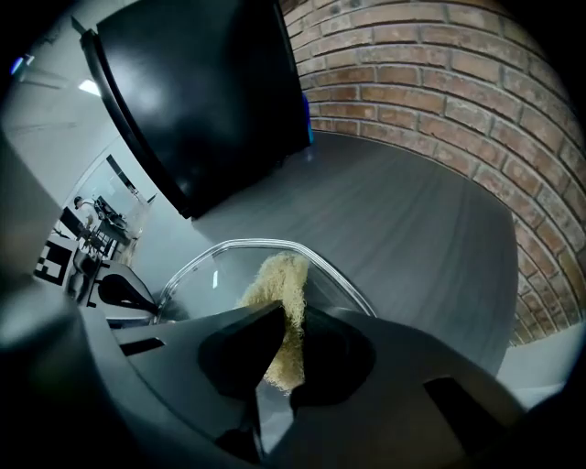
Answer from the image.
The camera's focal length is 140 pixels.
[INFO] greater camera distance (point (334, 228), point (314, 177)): Point (314, 177)
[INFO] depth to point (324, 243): 18 cm
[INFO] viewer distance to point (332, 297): 13 cm
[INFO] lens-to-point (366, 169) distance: 27 cm
